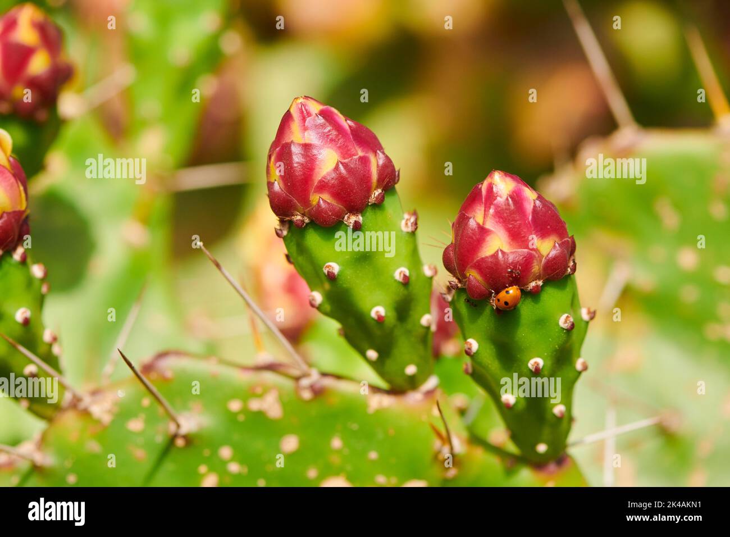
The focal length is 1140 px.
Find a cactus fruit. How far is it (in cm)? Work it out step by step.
Position in the image: (352, 237)
Endpoints: (296, 99), (414, 386)
Size in the image = sqrt((414 - 296)^2 + (386 - 99)^2) = 310 px
Actual size ≈ 5.9 cm
Distance = focal length * actual size / size in the image = 1140 * 5.9 / 310 = 21.7 cm
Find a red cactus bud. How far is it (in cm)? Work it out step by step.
Position in the image: (325, 165)
Endpoints: (274, 140), (383, 196)
Size in the image = sqrt((383 - 274)^2 + (196 - 140)^2) = 123 px
Actual size ≈ 2.3 cm
Distance = focal length * actual size / size in the image = 1140 * 2.3 / 123 = 21.3 cm
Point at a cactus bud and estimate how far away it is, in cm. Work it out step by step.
Position in the image: (537, 322)
Endpoints: (496, 171), (544, 462)
Size in the image = sqrt((544 - 496)^2 + (462 - 171)^2) = 295 px
Actual size ≈ 5.5 cm
Distance = focal length * actual size / size in the image = 1140 * 5.5 / 295 = 21.3 cm
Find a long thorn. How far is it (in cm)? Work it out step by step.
Position in the image: (258, 313)
Endpoints: (200, 244), (308, 371)
Size in the image = sqrt((308 - 200)^2 + (371 - 244)^2) = 167 px
Actual size ≈ 3.5 cm
Distance = focal length * actual size / size in the image = 1140 * 3.5 / 167 = 23.9 cm
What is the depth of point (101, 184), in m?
0.33
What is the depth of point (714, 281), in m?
0.30
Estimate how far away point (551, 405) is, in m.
0.23
